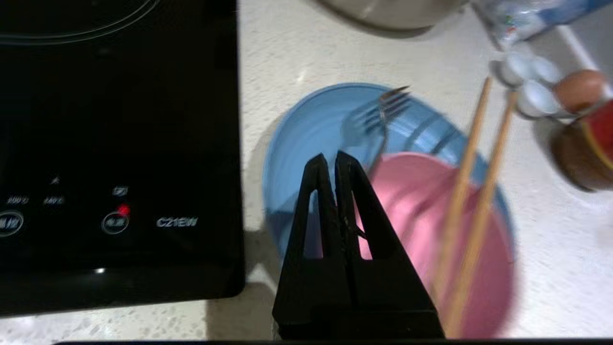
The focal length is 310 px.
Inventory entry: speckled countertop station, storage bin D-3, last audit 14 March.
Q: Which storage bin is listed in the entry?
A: The entry lists storage bin D-3.
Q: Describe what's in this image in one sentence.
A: A dark gripper reaches over a speckled countertop with a black cooktop on the left and blue and pink dishes, a fork and a pair of wooden sticks beside it.
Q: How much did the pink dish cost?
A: Can't tell from the photo.
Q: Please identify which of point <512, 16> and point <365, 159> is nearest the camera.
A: Checking point <512, 16> against point <365, 159>, the one with less depth is point <365, 159>.
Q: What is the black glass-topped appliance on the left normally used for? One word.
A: Cooking
